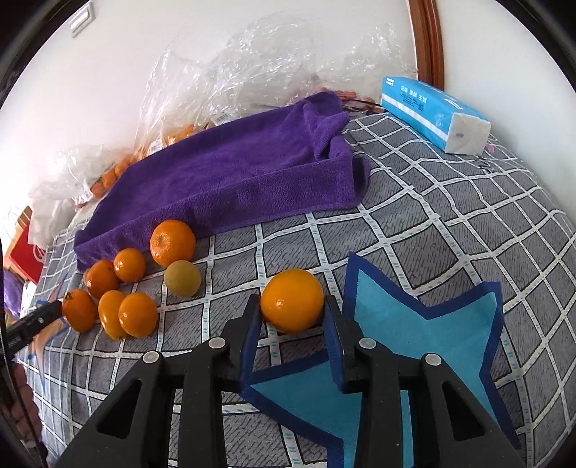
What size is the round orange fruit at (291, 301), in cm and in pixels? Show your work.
True span: about 3.2 cm
Edge pixels: (274, 326), (311, 274)
Apparent span = sqrt((311 - 274)^2 + (326 - 274)^2) = 64 px
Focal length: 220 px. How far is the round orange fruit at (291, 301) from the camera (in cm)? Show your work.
Depth = focal length * true span / apparent span = 220 * 3.2 / 64 = 11.0 cm
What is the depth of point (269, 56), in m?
0.242
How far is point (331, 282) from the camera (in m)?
0.133
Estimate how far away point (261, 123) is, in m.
0.297
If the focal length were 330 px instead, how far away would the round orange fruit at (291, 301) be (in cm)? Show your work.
Depth = focal length * true span / apparent span = 330 * 3.2 / 64 = 16.5 cm
